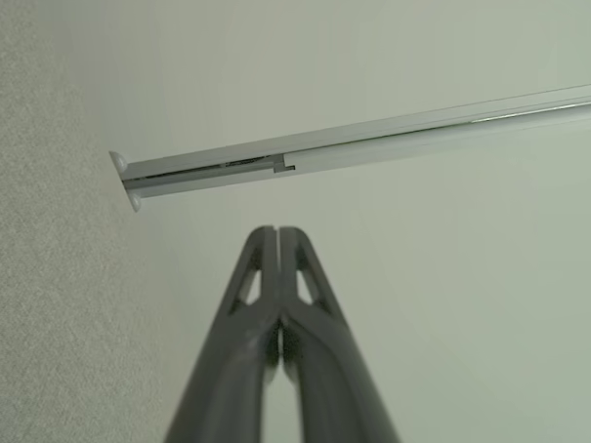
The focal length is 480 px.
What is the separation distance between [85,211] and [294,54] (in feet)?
1.424

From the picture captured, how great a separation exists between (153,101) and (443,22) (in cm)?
42.5

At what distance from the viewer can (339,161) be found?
2.496 feet

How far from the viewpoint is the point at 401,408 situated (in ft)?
3.527

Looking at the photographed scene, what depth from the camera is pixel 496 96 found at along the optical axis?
709 mm

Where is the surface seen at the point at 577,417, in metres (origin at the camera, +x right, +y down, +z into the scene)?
(0.661, 0.460, 1.131)

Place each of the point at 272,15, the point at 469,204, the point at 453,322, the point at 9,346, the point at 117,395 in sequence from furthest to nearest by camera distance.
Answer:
the point at 453,322
the point at 469,204
the point at 272,15
the point at 117,395
the point at 9,346

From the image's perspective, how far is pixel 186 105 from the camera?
2.302 feet

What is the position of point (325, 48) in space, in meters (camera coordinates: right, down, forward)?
(0.042, -0.243, 0.663)

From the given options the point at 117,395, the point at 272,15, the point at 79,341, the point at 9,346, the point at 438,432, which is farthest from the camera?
the point at 438,432

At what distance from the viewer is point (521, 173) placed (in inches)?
30.70

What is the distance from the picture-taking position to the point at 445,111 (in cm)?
71.9

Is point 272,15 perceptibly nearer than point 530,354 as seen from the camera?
Yes

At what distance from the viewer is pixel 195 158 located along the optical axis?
2.467 feet

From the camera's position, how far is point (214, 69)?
2.210ft

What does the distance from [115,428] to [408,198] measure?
0.603 meters

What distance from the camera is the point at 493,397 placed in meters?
1.080

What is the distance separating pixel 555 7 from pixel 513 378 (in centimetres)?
76.1

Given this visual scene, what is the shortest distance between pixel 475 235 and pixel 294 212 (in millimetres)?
320

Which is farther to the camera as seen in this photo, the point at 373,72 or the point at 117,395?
the point at 373,72

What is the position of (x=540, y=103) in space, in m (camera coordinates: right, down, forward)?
(0.370, -0.178, 0.719)

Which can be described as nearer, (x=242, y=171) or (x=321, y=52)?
(x=321, y=52)

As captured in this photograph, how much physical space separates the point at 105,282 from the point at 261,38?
0.443 m
